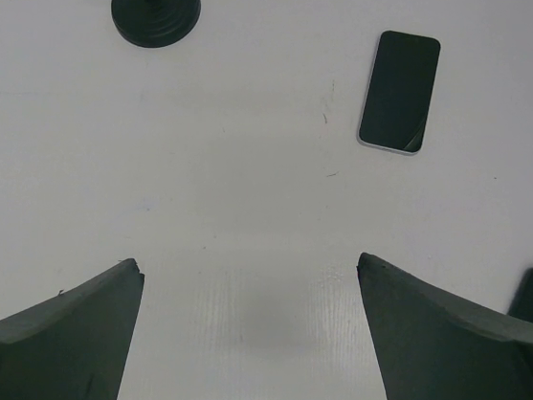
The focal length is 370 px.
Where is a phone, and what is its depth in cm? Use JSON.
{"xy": [395, 115], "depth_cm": 41.4}
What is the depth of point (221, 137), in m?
0.43
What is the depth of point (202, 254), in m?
0.40
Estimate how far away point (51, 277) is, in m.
0.40
